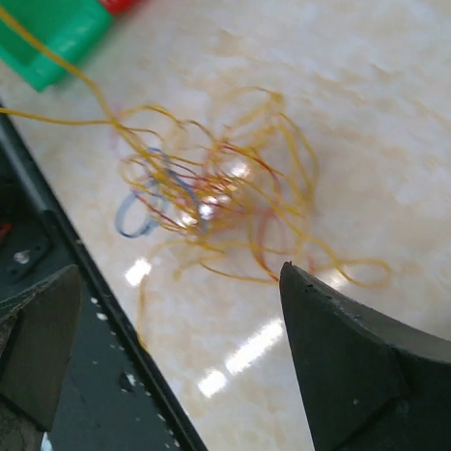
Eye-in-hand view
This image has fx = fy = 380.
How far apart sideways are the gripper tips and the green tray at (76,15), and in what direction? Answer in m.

Estimate: 0.119 metres to the left.

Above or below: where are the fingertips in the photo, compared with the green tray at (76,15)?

The fingertips appear below the green tray at (76,15) in the photo.

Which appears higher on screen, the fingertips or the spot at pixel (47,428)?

In the camera image, the fingertips appear higher than the spot at pixel (47,428).

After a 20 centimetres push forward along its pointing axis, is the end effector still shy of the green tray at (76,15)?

yes

